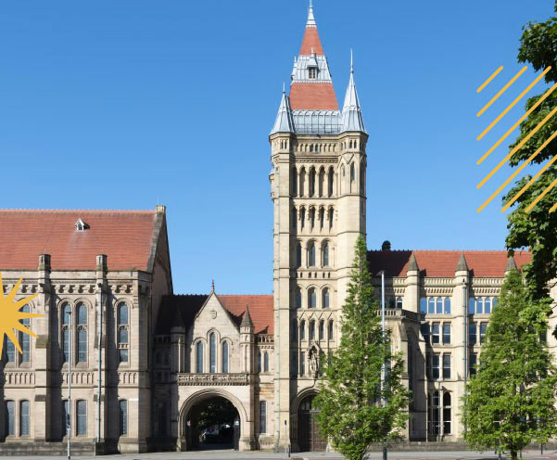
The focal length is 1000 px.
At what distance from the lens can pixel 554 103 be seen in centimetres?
2909

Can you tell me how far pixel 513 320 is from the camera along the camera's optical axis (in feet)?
186

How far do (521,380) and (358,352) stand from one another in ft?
30.0

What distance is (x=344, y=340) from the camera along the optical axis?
58.0 m

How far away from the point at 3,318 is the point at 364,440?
104 feet

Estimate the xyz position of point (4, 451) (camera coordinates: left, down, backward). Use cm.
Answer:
(2073, 1670, -7562)

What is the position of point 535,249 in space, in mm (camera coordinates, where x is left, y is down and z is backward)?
(-7351, 571, -28656)

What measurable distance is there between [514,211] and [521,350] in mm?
29323

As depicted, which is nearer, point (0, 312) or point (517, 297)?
point (517, 297)

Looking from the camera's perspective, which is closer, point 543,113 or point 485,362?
point 543,113

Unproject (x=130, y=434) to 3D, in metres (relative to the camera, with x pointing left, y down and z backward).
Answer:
(11.76, 16.21, -79.38)

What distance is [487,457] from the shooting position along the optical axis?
7044cm

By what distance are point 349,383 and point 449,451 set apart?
78.0 feet

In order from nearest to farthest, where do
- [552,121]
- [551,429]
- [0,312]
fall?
[552,121] → [551,429] → [0,312]

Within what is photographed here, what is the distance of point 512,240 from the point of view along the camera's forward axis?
2938 cm

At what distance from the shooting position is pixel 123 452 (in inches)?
3110

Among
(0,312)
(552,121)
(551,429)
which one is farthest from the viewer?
(0,312)

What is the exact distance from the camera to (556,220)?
28281mm

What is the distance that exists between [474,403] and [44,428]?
121ft

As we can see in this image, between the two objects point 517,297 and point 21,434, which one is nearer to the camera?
point 517,297

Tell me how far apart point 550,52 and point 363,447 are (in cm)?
3273

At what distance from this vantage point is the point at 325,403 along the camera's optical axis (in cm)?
5653

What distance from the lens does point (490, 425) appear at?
177 feet
